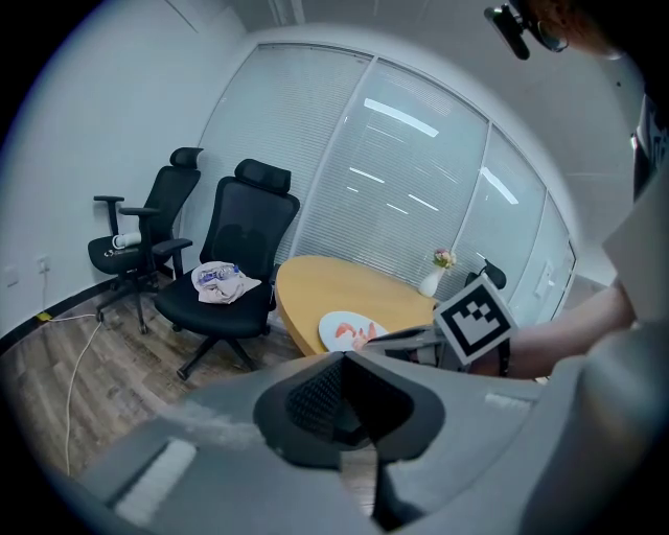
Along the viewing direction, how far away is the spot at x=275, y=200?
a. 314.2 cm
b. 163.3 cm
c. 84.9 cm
c
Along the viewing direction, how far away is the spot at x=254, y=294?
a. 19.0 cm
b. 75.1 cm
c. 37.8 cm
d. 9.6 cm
b
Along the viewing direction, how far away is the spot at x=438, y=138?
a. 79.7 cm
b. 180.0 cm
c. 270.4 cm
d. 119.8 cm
a
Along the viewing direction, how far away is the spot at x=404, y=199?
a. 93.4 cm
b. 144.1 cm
a
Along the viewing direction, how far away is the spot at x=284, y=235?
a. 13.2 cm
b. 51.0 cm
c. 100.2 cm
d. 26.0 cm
c
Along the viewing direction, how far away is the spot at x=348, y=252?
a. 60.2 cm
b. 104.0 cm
b
